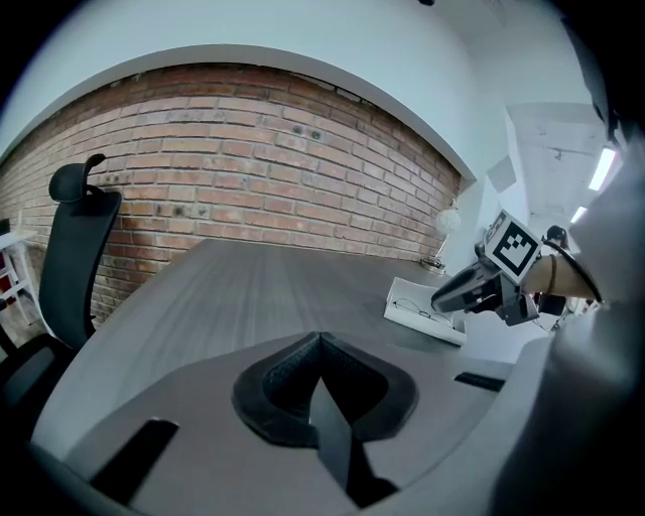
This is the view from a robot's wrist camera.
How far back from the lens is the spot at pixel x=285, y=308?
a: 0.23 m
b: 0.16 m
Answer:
a
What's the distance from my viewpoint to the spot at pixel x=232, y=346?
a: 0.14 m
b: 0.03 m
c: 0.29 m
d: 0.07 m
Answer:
a
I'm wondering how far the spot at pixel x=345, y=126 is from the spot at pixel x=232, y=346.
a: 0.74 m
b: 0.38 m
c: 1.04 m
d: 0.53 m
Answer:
a
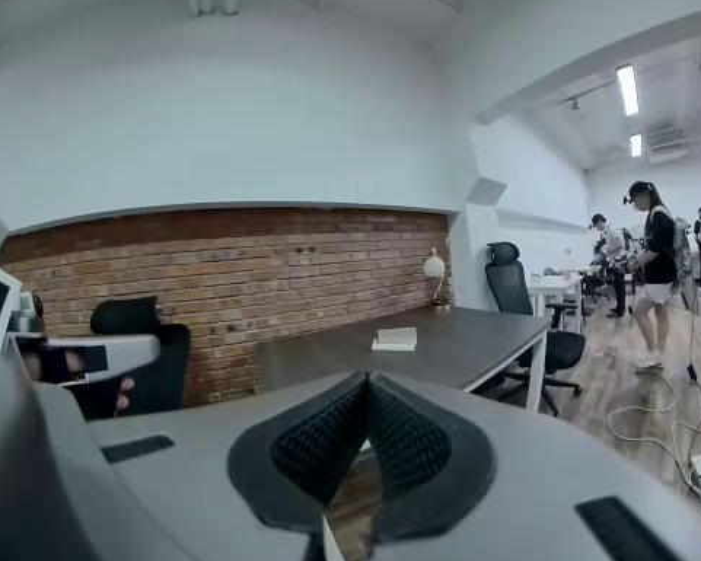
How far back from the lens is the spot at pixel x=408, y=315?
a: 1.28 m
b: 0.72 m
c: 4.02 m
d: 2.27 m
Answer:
a
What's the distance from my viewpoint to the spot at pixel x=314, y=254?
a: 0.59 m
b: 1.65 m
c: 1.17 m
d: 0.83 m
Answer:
c
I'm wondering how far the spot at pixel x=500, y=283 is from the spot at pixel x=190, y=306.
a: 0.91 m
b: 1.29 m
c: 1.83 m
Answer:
c
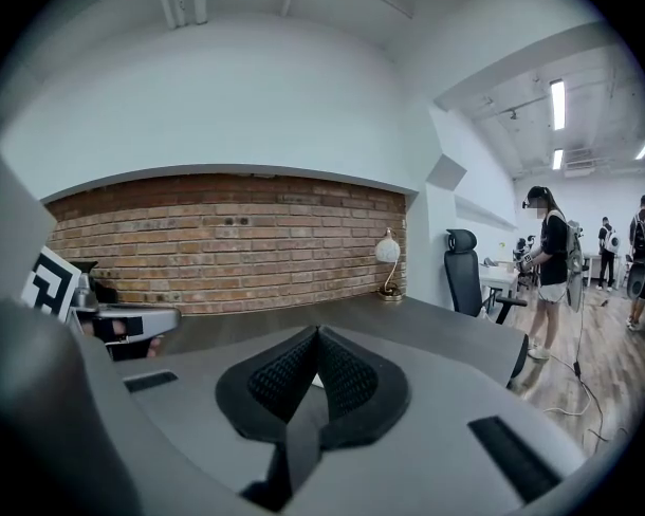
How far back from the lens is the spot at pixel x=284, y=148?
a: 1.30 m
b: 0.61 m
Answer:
b
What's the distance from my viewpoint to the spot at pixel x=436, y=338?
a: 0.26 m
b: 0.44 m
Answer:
b
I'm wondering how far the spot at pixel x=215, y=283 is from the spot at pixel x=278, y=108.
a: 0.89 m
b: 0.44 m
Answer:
a
